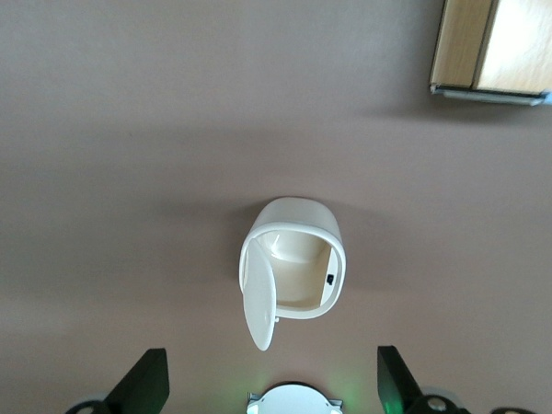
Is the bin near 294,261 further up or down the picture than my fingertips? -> up
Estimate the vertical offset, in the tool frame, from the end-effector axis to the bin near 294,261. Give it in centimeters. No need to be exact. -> 5 down
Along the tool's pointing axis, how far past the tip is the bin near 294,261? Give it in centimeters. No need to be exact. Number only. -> 37
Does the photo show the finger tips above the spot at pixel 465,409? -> yes
